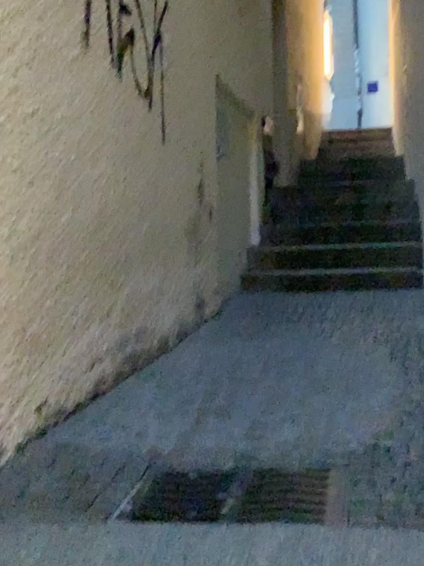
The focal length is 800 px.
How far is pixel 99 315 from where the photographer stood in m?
3.05

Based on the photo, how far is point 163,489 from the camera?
2.10 m

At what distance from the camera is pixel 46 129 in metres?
2.55

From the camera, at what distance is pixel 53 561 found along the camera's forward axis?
1661 mm

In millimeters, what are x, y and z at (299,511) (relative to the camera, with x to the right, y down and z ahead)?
(207, 536, 1933)

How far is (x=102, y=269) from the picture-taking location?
3096 mm

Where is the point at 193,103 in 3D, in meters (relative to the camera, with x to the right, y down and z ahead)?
(-0.11, -1.03, 4.57)

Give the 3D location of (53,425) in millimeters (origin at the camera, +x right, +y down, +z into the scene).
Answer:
(-502, 449, 2639)

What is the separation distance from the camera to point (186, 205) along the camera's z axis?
4.40 meters

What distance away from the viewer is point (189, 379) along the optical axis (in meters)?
3.29

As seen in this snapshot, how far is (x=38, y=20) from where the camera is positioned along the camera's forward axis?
8.10ft

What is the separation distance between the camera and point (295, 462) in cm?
225
